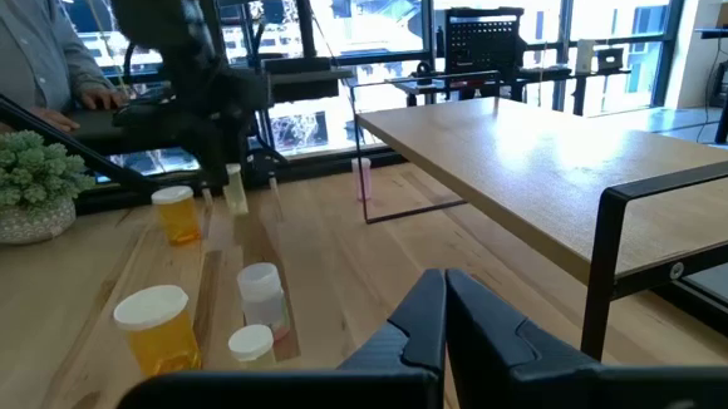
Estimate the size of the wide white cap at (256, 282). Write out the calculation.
Actual size ≈ 3.2 cm
Endpoints: (239, 287), (278, 276)
Apparent size = √((278 − 239)² + (287 − 276)²) = 41 px
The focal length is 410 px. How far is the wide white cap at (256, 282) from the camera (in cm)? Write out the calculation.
Distance = focal length × actual size ÷ apparent size = 410 × 3.2 ÷ 41 = 32.0 cm
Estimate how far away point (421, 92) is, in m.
2.495
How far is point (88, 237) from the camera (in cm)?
55.0
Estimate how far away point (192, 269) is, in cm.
46.2
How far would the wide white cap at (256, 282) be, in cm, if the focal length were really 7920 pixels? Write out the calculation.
Distance = focal length × actual size ÷ apparent size = 7920 × 3.2 ÷ 41 = 618.1 cm
